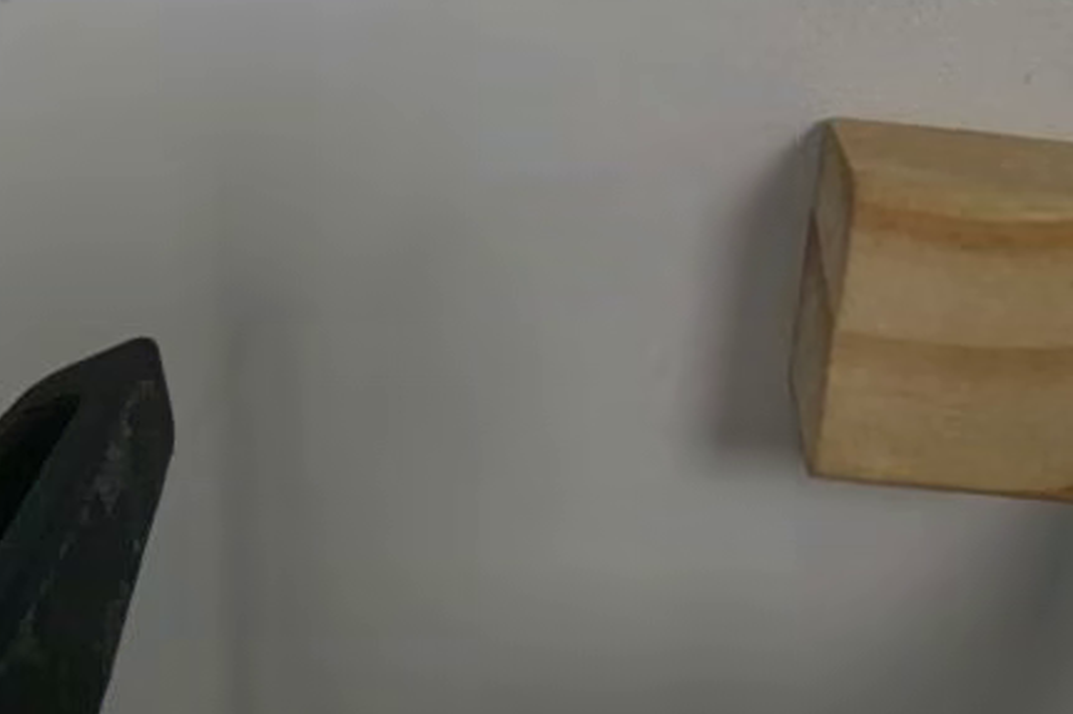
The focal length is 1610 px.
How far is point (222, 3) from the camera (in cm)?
13.9
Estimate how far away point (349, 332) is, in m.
0.150
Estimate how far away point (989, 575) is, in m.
0.159
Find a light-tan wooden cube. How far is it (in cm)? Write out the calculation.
Location: (984, 309)
Endpoints: (961, 491), (998, 135)
Size in pixels = √((998 - 961)² + (491 - 135)²) = 358 px
True size ≈ 3.0 cm
Distance from the camera = focal length · true size / size in pixels = 1610 · 3.0 / 358 = 13.5 cm
